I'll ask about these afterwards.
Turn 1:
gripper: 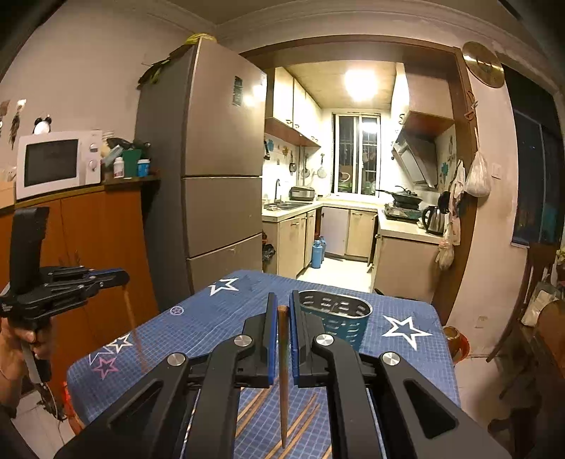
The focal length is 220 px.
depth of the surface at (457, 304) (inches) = 40
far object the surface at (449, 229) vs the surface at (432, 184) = surface at (432, 184)
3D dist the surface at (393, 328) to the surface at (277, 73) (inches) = 85
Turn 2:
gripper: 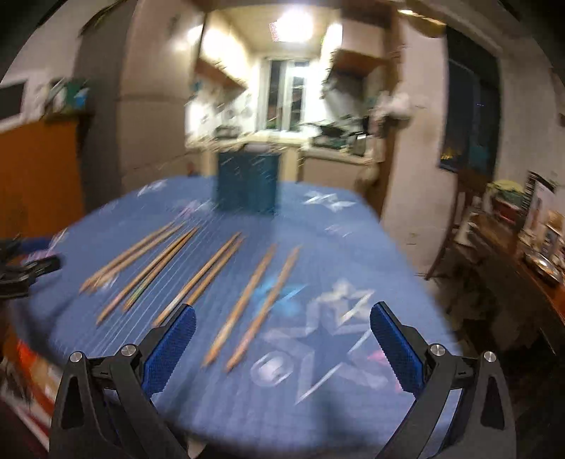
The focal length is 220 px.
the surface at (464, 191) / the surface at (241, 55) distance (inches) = 117
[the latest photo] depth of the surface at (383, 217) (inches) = 54
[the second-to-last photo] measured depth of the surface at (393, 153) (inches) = 105
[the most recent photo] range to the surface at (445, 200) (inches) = 50
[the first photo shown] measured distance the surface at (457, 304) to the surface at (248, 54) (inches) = 90
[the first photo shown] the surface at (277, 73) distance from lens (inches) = 63
